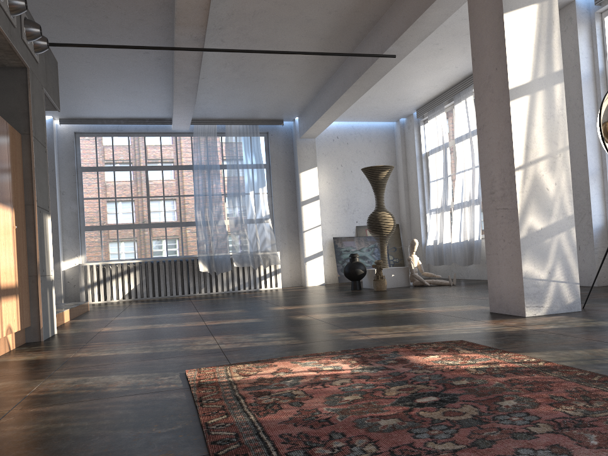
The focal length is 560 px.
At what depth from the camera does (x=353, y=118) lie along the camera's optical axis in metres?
13.5

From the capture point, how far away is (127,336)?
545cm

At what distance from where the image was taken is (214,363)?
3608mm

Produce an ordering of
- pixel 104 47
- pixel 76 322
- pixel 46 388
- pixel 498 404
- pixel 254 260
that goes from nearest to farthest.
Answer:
pixel 498 404 < pixel 46 388 < pixel 104 47 < pixel 76 322 < pixel 254 260

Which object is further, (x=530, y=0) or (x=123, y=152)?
(x=123, y=152)

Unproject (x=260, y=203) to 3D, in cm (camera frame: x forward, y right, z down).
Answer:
(1302, -100, -56)

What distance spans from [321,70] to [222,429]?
8.68 meters

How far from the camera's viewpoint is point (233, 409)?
2.36 m

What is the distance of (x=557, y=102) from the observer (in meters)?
5.00

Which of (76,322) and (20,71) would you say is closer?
(20,71)

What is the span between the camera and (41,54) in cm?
641

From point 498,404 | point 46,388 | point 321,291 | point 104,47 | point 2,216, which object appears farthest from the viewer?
point 321,291

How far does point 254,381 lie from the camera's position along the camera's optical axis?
2854 millimetres

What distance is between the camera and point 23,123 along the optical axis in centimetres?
569

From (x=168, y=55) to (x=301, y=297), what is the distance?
441cm

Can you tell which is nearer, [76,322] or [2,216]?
[2,216]

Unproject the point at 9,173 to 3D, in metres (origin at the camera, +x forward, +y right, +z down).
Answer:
(5.17, -2.64, -0.49)

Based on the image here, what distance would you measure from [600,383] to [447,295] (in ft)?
17.9

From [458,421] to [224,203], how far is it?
11.5 m

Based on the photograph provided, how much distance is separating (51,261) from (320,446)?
17.3ft

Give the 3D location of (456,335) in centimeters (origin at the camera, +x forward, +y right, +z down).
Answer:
(402, 112, 79)

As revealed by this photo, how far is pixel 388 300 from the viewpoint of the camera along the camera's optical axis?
24.6 ft

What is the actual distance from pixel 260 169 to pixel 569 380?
36.5ft
